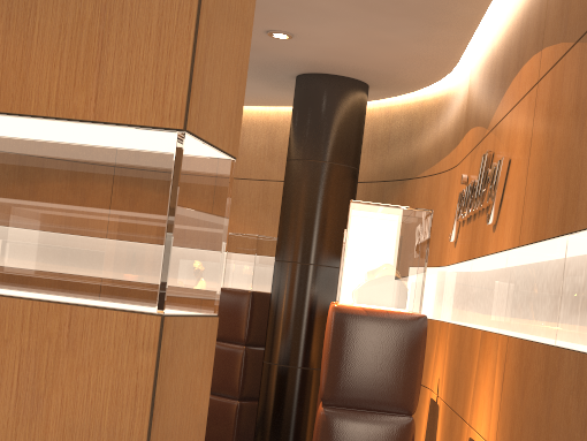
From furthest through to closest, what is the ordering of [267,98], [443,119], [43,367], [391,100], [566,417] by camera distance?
[267,98], [391,100], [443,119], [566,417], [43,367]

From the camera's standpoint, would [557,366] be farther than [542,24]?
No

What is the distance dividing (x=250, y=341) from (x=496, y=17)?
392 cm

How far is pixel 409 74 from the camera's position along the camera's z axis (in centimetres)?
797

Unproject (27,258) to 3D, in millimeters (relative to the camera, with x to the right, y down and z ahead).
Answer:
(-590, 87, 2320)

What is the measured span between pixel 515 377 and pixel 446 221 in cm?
351

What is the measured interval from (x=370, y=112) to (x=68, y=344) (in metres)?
7.32

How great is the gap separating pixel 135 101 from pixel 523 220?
2.62 m

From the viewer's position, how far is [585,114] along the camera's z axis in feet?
11.7

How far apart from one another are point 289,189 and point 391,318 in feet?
12.2

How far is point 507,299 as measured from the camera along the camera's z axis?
15.4 feet

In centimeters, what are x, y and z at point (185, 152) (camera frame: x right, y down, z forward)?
(-23, -15, 228)

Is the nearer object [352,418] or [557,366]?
[557,366]

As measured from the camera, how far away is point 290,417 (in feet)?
26.7

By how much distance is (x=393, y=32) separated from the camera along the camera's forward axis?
684 centimetres

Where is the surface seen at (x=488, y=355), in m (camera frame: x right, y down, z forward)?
(0.97, 0.67, 4.99)

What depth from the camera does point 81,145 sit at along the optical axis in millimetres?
2319

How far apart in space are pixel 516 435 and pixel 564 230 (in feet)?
3.03

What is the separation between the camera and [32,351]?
2294mm

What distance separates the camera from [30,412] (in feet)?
7.49

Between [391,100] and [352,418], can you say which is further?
[391,100]

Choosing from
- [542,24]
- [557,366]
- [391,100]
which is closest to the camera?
[557,366]

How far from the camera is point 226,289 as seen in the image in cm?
926
